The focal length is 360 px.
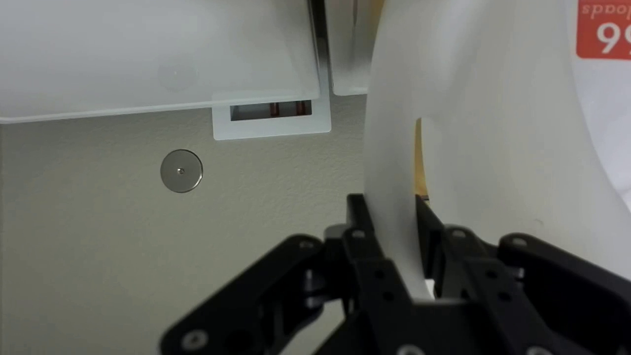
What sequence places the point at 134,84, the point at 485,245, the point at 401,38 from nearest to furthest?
the point at 485,245
the point at 401,38
the point at 134,84

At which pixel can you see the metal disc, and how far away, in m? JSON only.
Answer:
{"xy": [182, 170], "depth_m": 0.817}

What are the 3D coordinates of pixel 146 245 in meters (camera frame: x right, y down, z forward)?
(-0.390, 0.152, 0.824)

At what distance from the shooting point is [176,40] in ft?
1.45

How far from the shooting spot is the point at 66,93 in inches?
24.31

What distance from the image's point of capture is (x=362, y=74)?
0.59 m

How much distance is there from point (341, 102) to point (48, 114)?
60.3 cm

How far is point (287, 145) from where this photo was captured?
31.92 inches

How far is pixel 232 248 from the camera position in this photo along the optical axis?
81.6 centimetres

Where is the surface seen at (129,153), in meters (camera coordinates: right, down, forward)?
(-0.426, -0.058, 0.821)

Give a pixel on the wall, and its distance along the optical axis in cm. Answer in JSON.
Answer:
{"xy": [266, 212], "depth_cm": 81.2}

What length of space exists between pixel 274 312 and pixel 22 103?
77.9 cm

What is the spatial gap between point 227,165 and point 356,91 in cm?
33.7

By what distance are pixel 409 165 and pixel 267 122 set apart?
27.11 inches

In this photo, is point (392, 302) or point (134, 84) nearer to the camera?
point (392, 302)

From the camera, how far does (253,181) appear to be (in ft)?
2.67

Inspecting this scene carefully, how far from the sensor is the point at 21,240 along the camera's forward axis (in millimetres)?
835

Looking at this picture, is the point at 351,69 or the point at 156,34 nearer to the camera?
the point at 156,34

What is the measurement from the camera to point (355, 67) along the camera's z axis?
1.818 ft
